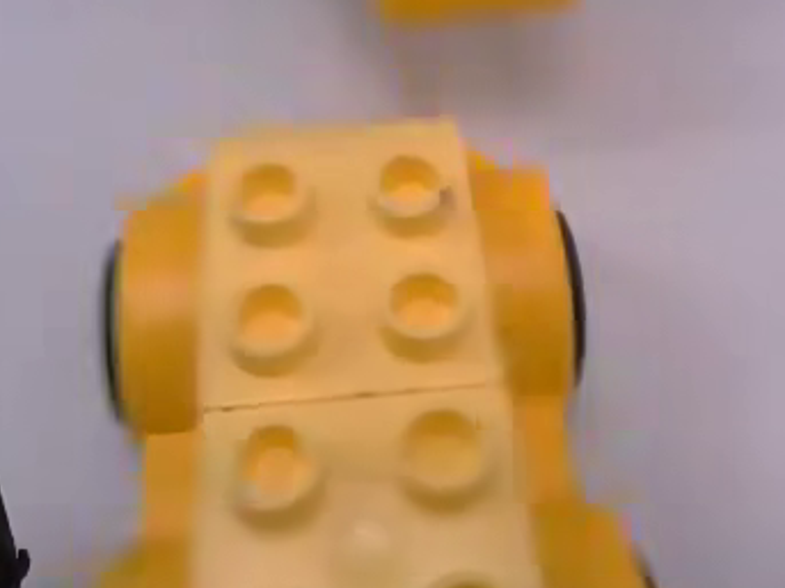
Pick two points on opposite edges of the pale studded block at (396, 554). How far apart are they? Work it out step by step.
True span ~ 3.1 cm
Edges: (197, 554), (532, 554)
Apparent span = 532 - 197 = 335 px
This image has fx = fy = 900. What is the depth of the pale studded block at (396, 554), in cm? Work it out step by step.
Depth = focal length * true span / apparent span = 900 * 3.1 / 335 = 8.3 cm
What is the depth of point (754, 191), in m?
0.16
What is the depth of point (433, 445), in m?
0.09
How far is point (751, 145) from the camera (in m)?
0.17
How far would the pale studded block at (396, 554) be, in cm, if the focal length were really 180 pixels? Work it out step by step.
Depth = focal length * true span / apparent span = 180 * 3.1 / 335 = 1.7 cm
